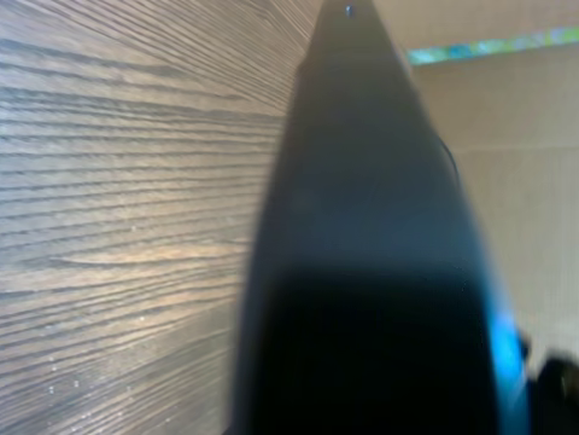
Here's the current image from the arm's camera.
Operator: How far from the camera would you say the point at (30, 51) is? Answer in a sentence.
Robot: In camera coordinates, the point at (30, 51) has a depth of 7.6 in.
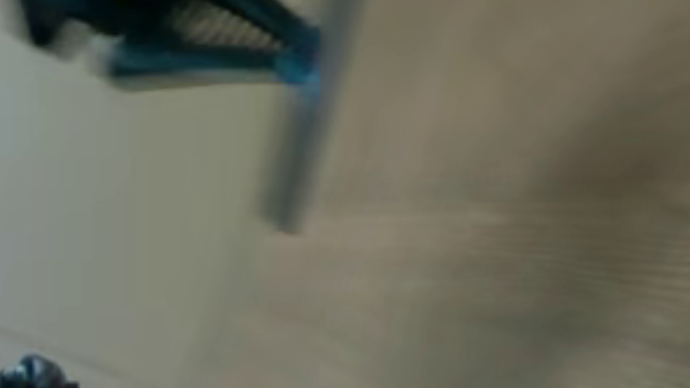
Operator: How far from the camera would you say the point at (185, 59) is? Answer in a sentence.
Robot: In camera coordinates, the point at (185, 59) has a depth of 10.7 in.
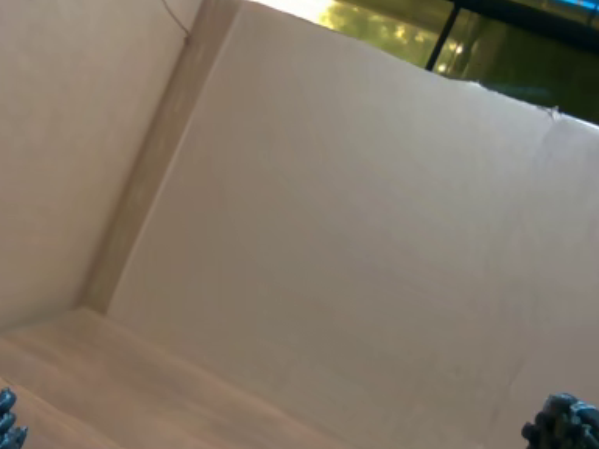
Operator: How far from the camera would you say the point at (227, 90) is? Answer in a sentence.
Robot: In camera coordinates, the point at (227, 90) has a depth of 42.4 in.
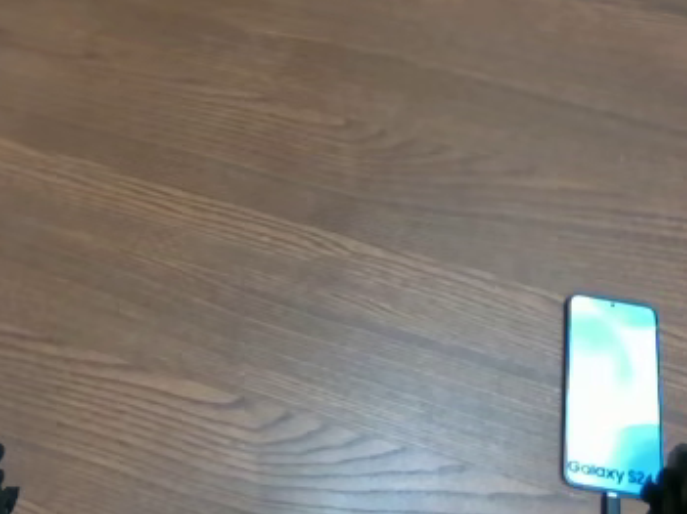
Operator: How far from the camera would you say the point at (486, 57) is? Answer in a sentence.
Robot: In camera coordinates, the point at (486, 57) has a depth of 26.1 in.
